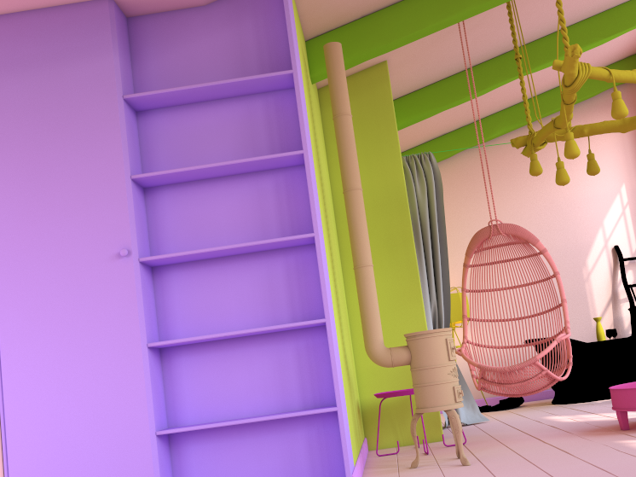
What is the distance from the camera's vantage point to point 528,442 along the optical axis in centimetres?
512

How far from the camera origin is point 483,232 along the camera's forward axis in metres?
5.79

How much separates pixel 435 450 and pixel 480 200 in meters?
4.80

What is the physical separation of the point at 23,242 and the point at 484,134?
6599 millimetres

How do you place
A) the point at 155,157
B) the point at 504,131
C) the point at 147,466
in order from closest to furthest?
the point at 147,466
the point at 155,157
the point at 504,131

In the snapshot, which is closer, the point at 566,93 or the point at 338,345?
the point at 338,345

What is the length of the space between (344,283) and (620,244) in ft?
15.4

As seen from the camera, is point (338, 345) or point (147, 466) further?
point (338, 345)

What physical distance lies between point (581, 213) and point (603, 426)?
4.49 metres

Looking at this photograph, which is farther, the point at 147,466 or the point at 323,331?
the point at 323,331

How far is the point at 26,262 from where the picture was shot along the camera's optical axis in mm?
4221

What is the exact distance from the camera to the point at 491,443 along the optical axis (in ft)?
17.6

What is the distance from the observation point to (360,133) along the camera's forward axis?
21.2 feet

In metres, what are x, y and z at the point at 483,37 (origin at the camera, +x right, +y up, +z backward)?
(1.52, 1.84, -6.94)

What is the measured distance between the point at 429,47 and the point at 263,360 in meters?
3.60

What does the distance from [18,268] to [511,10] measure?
4266mm

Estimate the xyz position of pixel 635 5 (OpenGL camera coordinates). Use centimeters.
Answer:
(317, 232, -753)

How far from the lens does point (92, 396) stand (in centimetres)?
406

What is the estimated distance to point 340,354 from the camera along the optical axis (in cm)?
443

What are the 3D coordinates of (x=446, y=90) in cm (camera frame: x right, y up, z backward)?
(128, 148, -756)

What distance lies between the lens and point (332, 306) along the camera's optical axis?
14.1 feet

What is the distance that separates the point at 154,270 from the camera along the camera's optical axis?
14.5 feet

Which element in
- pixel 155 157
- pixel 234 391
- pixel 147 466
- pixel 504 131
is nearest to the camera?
pixel 147 466
